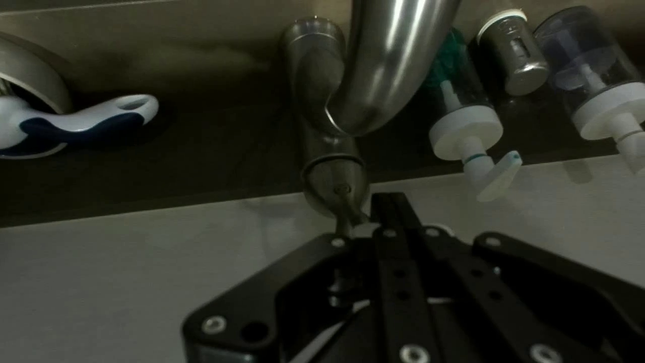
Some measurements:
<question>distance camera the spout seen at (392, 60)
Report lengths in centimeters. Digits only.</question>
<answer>13</answer>
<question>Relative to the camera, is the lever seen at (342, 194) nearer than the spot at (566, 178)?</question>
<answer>Yes.</answer>
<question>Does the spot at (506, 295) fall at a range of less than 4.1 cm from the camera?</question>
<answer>No.</answer>
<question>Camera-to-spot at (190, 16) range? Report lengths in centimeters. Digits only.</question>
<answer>30</answer>
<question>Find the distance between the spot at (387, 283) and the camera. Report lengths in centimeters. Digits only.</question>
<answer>9</answer>
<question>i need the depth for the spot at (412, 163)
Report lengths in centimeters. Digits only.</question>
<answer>38</answer>
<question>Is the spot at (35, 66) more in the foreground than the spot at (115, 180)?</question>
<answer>Yes.</answer>
